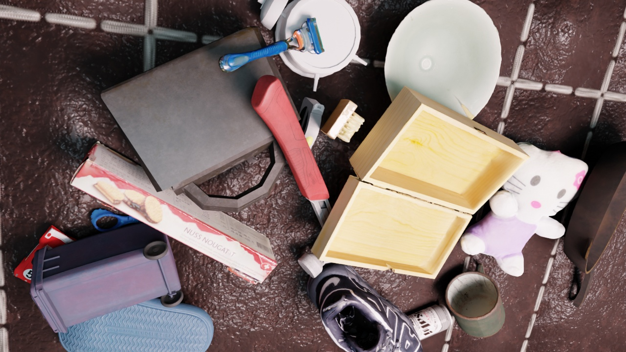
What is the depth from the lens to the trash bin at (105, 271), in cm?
57.0
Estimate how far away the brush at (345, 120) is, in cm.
58.4
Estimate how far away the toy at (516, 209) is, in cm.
71.4
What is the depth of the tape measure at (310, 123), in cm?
60.2
